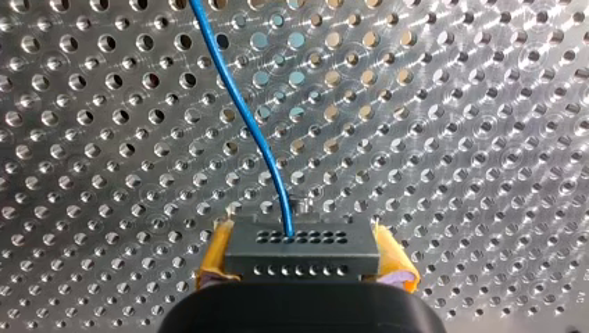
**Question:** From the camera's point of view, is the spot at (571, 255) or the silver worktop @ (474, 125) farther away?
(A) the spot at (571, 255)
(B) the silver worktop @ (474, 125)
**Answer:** (A) the spot at (571, 255)

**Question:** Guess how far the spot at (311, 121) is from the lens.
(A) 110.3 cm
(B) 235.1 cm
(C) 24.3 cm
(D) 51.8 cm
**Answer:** (C) 24.3 cm

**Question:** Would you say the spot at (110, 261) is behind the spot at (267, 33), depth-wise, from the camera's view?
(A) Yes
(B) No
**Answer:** (A) Yes

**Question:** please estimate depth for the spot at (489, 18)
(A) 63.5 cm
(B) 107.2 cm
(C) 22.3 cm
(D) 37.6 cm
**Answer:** (C) 22.3 cm

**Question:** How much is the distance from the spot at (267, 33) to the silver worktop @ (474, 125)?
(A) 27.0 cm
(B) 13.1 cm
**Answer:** (B) 13.1 cm

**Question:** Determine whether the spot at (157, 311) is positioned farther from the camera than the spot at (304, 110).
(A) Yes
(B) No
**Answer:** (A) Yes

